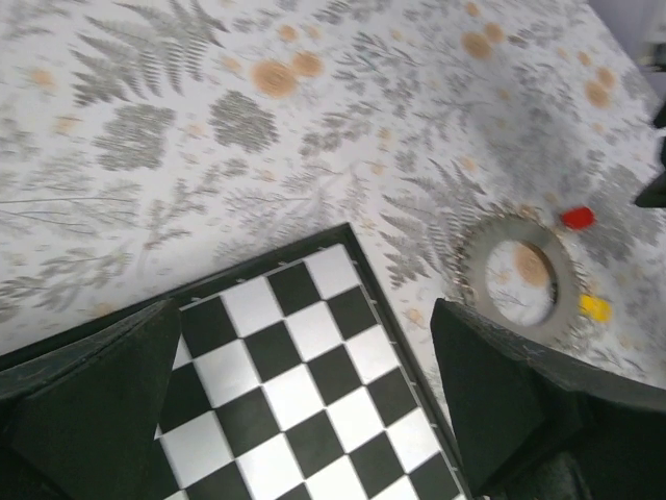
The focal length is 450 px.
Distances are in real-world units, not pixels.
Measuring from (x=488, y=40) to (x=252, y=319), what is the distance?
44.5cm

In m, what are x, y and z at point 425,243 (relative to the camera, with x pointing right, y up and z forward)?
(0.085, 0.006, 0.422)

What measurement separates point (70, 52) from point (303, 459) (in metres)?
0.365

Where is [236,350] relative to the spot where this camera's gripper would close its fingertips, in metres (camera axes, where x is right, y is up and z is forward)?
(-0.059, -0.051, 0.164)

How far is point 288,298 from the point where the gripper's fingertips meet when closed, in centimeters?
19.1

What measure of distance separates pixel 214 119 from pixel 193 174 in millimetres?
57

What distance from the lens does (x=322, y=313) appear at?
344 mm

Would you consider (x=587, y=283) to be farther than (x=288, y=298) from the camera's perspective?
Yes

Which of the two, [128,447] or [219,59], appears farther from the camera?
[219,59]

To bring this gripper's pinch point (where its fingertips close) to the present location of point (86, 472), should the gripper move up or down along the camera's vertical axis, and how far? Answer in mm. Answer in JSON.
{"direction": "down", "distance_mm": 24}

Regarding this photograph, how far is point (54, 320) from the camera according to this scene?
0.295 meters

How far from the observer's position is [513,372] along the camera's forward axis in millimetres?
93

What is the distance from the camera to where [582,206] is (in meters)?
0.514

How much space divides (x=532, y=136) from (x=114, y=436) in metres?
0.531

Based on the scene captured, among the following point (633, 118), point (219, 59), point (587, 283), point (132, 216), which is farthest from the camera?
point (633, 118)

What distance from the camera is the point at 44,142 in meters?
0.326

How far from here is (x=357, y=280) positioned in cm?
36.3

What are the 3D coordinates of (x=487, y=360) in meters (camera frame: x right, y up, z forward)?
(0.036, -0.026, 0.106)

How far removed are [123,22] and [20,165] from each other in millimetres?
156

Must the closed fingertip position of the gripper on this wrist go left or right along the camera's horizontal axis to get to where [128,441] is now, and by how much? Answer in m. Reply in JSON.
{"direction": "left", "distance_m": 0.041}

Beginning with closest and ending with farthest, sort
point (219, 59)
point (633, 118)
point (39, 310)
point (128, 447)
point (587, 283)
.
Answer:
point (128, 447) < point (39, 310) < point (219, 59) < point (587, 283) < point (633, 118)

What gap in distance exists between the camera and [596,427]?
0.067 m

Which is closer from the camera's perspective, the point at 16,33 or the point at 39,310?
the point at 39,310

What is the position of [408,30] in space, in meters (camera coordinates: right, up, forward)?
(0.083, 0.242, 0.498)

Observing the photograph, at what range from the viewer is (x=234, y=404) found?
0.988 ft

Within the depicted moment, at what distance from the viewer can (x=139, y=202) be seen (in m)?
0.339

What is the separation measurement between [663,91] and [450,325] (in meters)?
0.702
